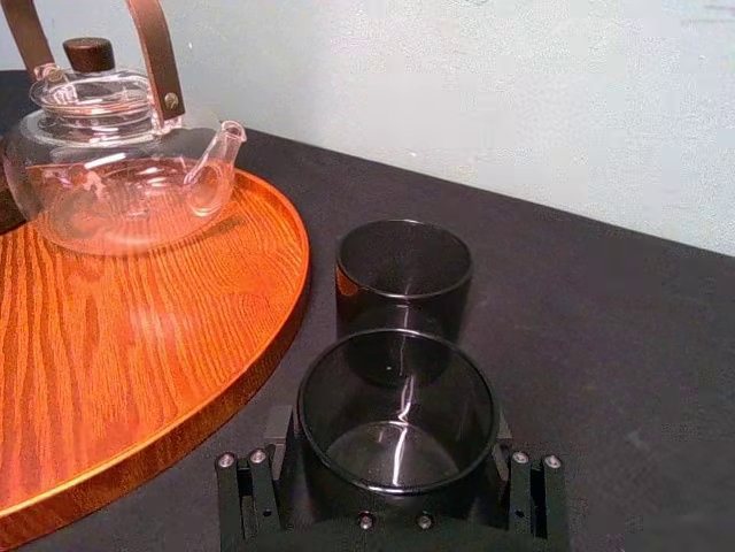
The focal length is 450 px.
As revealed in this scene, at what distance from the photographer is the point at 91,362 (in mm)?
233

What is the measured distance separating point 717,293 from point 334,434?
0.885 ft

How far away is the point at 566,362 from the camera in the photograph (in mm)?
243

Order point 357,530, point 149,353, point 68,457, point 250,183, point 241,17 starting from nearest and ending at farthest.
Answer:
point 357,530 < point 68,457 < point 149,353 < point 250,183 < point 241,17

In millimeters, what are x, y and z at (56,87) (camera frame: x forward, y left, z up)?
(282, 197, 123)

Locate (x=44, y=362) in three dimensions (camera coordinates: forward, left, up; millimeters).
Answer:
(232, 169, -41)

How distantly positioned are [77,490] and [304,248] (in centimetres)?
18.0

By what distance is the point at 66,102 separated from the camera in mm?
271

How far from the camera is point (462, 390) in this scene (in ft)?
0.586

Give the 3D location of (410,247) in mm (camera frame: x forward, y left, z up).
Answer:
(248, -22, 19)

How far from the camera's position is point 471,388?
176 millimetres

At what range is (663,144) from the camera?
33.1 cm

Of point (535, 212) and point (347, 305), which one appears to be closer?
point (347, 305)

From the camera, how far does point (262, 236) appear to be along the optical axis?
1.091ft

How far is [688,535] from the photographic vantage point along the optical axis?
17.2 cm

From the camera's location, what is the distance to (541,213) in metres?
0.376

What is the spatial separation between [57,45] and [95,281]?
58.0cm

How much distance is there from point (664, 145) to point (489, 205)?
5.21 inches

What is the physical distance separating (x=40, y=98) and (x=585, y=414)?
1.186 ft

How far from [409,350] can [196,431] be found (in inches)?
3.91

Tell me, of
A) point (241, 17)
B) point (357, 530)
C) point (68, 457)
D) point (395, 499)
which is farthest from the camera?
point (241, 17)

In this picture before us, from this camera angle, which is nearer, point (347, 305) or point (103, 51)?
point (347, 305)

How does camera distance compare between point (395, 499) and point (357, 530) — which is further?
point (395, 499)
